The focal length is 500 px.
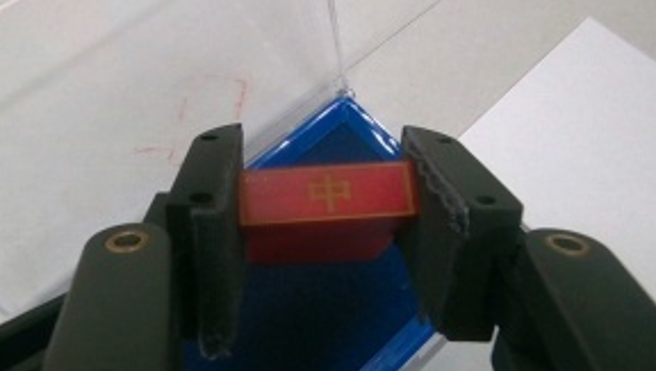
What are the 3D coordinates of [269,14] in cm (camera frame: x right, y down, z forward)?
(-2.6, -7.5, 22.1)

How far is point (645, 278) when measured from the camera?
0.18m

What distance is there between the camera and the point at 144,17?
0.21m

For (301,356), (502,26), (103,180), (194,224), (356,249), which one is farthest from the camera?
(502,26)

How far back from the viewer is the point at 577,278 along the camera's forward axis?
73 mm

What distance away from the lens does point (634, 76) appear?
0.23 m

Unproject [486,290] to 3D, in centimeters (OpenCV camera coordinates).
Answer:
(2.8, 1.8, 8.8)

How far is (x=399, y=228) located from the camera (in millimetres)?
110

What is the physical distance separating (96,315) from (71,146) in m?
0.15

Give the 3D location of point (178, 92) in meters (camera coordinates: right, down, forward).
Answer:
(-0.061, -0.038, 0.200)

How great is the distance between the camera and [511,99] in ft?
0.70

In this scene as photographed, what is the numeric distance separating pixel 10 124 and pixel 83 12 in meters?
0.06

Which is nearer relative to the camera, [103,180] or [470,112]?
[103,180]

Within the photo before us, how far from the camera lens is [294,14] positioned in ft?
0.73

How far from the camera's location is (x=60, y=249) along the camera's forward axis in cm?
16.8

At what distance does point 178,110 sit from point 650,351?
0.575 feet

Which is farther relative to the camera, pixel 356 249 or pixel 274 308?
pixel 274 308

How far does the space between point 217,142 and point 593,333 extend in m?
0.07

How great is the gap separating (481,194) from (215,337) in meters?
0.05

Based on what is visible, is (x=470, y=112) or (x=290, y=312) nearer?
(x=290, y=312)

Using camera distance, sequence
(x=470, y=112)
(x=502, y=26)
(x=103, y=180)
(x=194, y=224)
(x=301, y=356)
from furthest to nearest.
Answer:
1. (x=502, y=26)
2. (x=470, y=112)
3. (x=103, y=180)
4. (x=301, y=356)
5. (x=194, y=224)

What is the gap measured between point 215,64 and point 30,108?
2.99 inches

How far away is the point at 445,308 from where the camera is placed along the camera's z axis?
8.9cm
